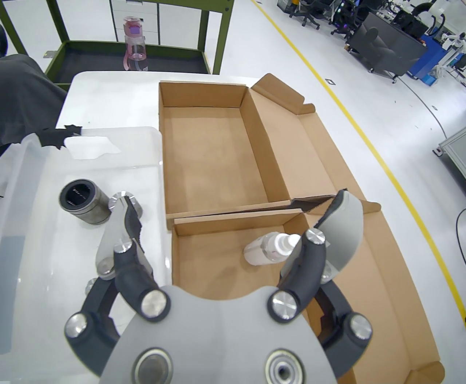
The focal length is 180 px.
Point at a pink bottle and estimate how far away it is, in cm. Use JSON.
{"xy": [133, 54], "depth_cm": 69.1}
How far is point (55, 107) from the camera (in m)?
0.428
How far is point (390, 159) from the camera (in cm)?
156.4
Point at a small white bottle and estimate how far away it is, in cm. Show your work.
Pixel: (268, 250)
Edges: (270, 232), (274, 263)
Span in pixels = √((274 − 270)² + (263 − 232)²) = 31 px
Physical span ≈ 4.1 cm
Distance from the camera = focal length × physical span ÷ span in pixels = 180 × 4.1 ÷ 31 = 23.8 cm
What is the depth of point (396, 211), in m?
1.258
